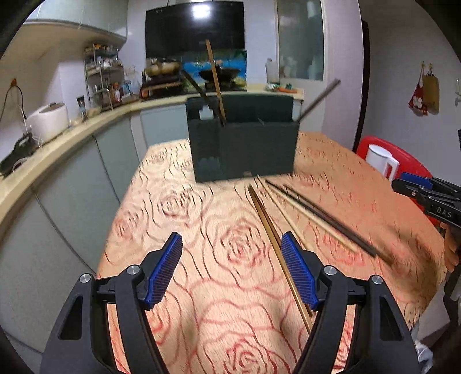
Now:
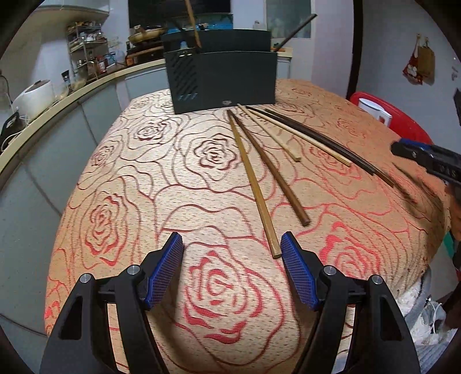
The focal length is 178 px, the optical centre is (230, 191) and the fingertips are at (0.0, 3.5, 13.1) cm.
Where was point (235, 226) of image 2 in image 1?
[259, 319]
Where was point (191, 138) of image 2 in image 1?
[217, 223]
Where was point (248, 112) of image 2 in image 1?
[268, 189]
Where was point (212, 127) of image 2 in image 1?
[236, 211]
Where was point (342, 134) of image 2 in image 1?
[352, 212]
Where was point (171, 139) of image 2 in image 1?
[196, 220]
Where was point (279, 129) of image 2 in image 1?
[297, 213]
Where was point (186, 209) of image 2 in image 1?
[220, 304]
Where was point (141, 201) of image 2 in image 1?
[179, 293]
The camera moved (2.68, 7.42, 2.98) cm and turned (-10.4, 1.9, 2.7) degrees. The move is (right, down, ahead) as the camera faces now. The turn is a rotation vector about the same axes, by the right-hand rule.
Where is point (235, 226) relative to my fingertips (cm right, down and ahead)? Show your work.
Match in image 1: (259, 319)
Lens distortion: too large to triangulate
Depth by eye ≈ 13.7 cm
Right of the camera = (x - centre x) × depth / focal length = (235 - 230) × 13.7 / 178 = 0.4 cm
Down from the camera = (y - centre y) × depth / focal length = (226 - 191) × 13.7 / 178 = 2.7 cm
From the fingertips = (right, down, depth) - fingertips = (0.4, 2.7, 13.7) - (0.0, 3.5, 13.1) = (0.4, -0.8, 0.6) cm
Between the fingers? maybe
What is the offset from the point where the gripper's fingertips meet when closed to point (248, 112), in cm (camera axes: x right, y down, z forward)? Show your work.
Match in image 1: (268, 189)
Lens distortion: too large to triangulate
Depth by eye ≈ 29.1 cm
Right of the camera ≈ 3.3 cm
Down from the camera ≈ -13.8 cm
From the fingertips = (right, down, depth) - fingertips = (3.3, -13.8, 29.1) - (0.0, 3.5, 13.1) = (3.3, -17.3, 16.0) cm
Between the fingers? no
